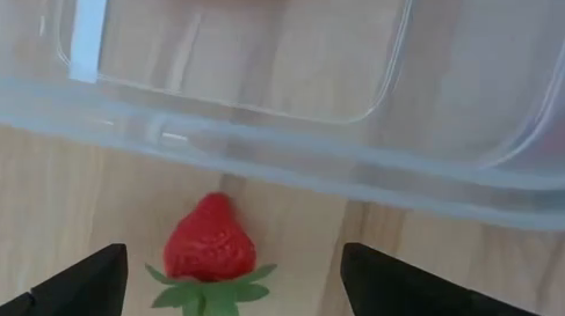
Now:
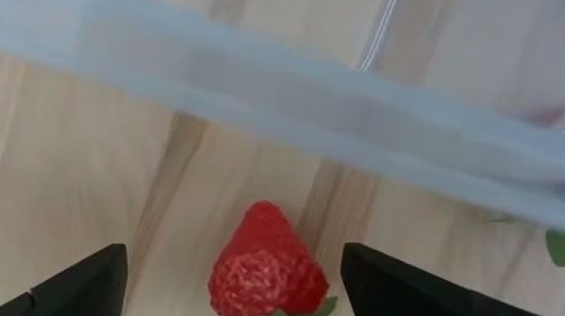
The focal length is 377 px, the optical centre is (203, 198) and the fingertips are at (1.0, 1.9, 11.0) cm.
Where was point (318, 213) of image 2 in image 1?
[354, 230]
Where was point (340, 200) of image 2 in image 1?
[372, 222]
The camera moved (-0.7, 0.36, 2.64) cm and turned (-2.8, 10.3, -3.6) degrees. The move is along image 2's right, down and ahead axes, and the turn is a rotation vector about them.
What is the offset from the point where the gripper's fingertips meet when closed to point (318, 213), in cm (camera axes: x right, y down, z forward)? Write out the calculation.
In image 1: (354, 230)
Lens distortion: small
Corrected for the turn = (354, 230) rotated by (2.8, -10.3, 3.6) degrees = (278, 217)
Disparity in x = 278 - 318 = -40 px
Pixels from centre = 278 - 203 = 75 px
Depth = (focal length · move right - pixels from centre · move ahead) / disparity = (377 · (-0.7) - 75 · 2.64) / (-40) = (-263.9 - 198) / (-40) = -461.9 / (-40) = 11.5 cm
Right of the camera = (x - centre x) · depth / focal length = (318 - 203) · 11.5 / 377 = 3.5 cm
Down from the camera = (y - centre y) · depth / focal length = (213 - 198) · 11.5 / 377 = 0.5 cm
Offset = (right, down, depth) - fingertips = (3.5, 0.5, 11.5) - (1.0, 1.9, 11.0) = (2.5, -1.4, 0.5) cm
If I closed now, would that point be between the fingertips? maybe
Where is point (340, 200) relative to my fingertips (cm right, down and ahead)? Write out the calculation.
In image 1: (372, 222)
Lens distortion: small
Corrected for the turn = (372, 222) rotated by (2.8, -10.3, 3.6) degrees = (295, 210)
Disparity in x = 295 - 340 = -45 px
Pixels from centre = 295 - 203 = 92 px
Depth = (focal length · move right - pixels from centre · move ahead) / disparity = (377 · (-0.7) - 92 · 2.64) / (-45) = (-263.9 - 242.88) / (-45) = -506.78 / (-45) = 11.3 cm
Right of the camera = (x - centre x) · depth / focal length = (340 - 203) · 11.3 / 377 = 4.1 cm
Down from the camera = (y - centre y) · depth / focal length = (200 - 198) · 11.3 / 377 = 0.1 cm
Offset = (right, down, depth) - fingertips = (4.1, 0.1, 11.3) - (1.0, 1.9, 11.0) = (3.1, -1.8, 0.3) cm
If I closed now, would that point be between the fingertips? maybe
